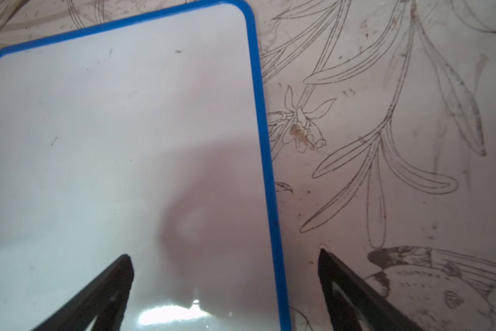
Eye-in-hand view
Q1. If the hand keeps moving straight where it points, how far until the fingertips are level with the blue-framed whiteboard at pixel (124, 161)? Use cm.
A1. 5.1 centimetres.

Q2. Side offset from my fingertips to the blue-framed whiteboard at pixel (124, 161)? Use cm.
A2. 6.9 centimetres to the left, approximately.

